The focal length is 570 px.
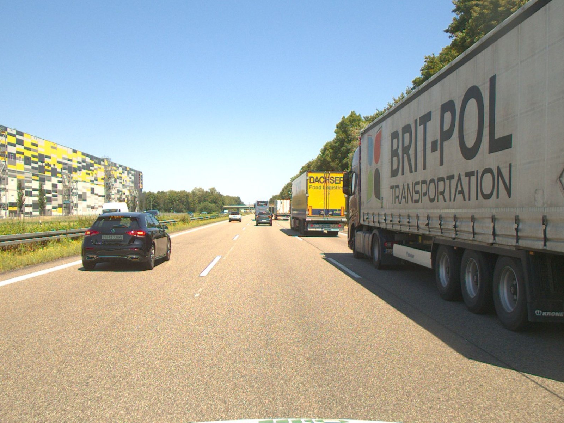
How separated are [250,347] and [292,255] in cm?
1389

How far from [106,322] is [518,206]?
18.5ft

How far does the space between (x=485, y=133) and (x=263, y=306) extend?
4.23 metres

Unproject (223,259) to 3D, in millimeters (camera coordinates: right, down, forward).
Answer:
(-1887, 1470, 18374)

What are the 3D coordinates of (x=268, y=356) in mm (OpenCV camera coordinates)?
(-146, 1476, 6063)

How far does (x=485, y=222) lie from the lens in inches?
326

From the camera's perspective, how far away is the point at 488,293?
8.64 meters

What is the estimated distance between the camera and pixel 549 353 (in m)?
6.35

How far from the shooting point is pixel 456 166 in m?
9.55

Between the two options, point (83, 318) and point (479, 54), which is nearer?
point (83, 318)

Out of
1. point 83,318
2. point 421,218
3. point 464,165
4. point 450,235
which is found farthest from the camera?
point 421,218

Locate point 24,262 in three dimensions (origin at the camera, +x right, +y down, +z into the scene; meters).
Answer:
(-7.01, 1.32, 15.41)

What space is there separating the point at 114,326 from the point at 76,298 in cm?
269

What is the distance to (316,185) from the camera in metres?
34.8

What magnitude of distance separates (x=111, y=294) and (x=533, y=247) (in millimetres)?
7081

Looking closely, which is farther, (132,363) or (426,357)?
(426,357)

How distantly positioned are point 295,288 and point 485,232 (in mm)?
4330

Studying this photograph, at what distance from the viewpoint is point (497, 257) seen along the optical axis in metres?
8.17

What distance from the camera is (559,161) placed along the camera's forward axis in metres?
6.34

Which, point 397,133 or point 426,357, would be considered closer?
point 426,357

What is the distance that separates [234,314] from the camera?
8.42 metres

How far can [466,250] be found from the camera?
30.4ft

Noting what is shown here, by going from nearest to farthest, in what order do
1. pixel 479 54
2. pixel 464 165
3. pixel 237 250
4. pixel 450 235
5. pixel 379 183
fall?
pixel 479 54
pixel 464 165
pixel 450 235
pixel 379 183
pixel 237 250
